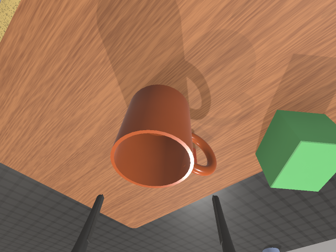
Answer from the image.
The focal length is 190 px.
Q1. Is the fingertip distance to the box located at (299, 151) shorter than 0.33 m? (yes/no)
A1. yes

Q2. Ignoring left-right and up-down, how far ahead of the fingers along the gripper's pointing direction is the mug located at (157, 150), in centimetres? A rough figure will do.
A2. about 9 cm

